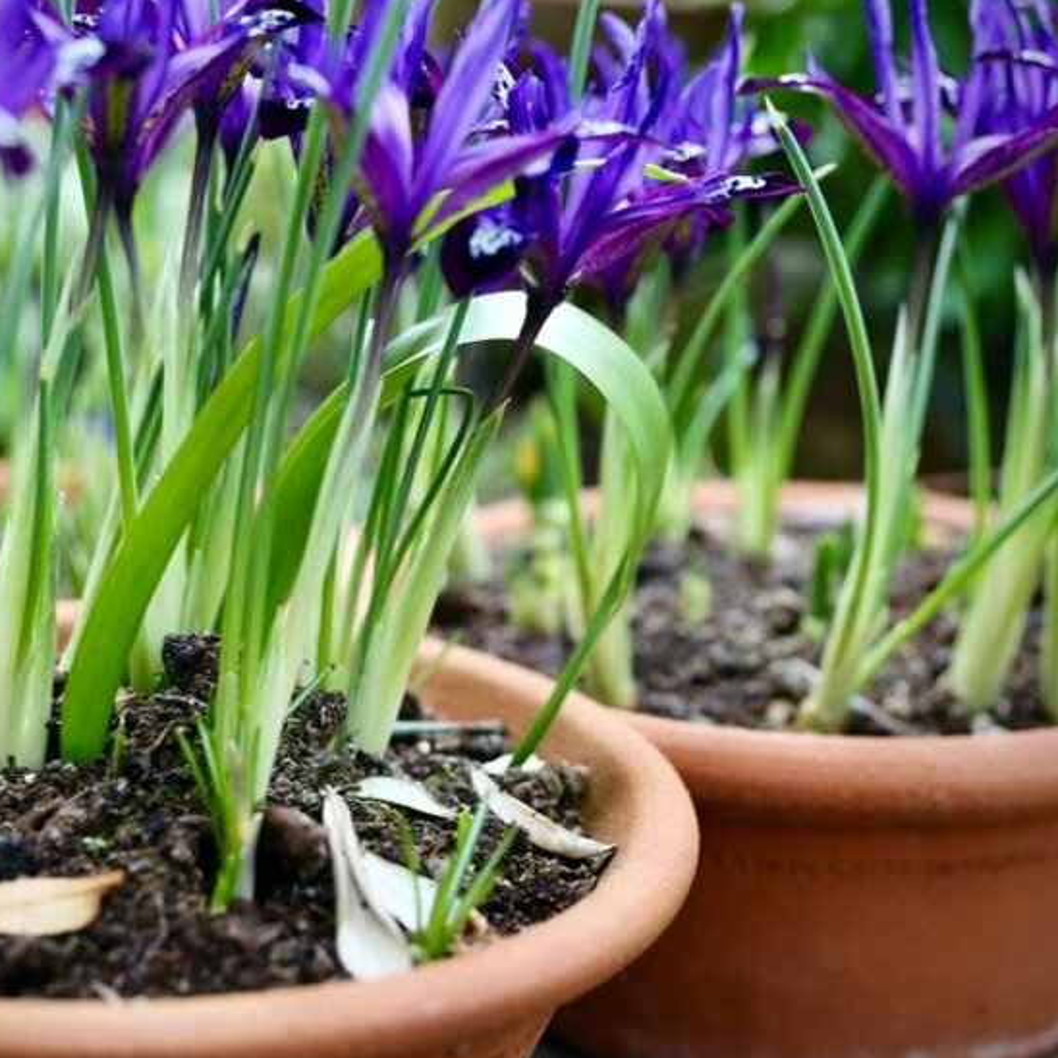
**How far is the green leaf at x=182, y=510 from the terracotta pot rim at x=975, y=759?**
25.1 centimeters

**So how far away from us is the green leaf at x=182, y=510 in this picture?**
63.8 centimeters

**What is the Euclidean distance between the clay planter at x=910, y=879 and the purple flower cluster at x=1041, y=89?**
22.7 centimeters

